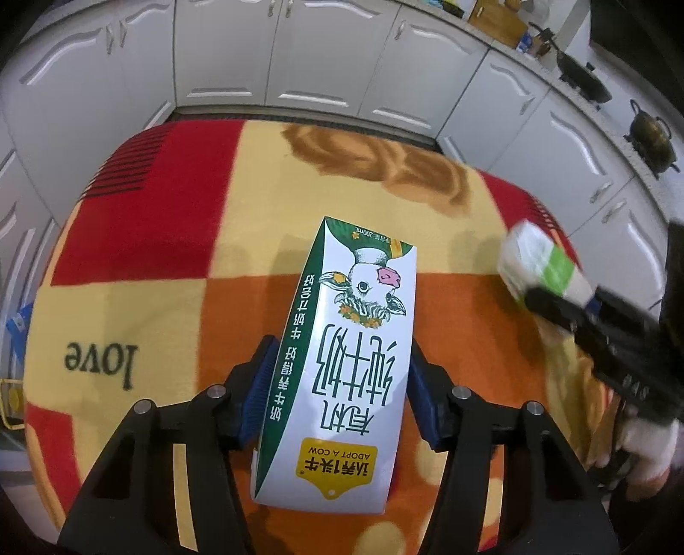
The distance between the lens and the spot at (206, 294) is 13.1 centimeters.
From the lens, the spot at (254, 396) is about 7.9 centimeters away.
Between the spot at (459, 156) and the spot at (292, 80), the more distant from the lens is the spot at (459, 156).
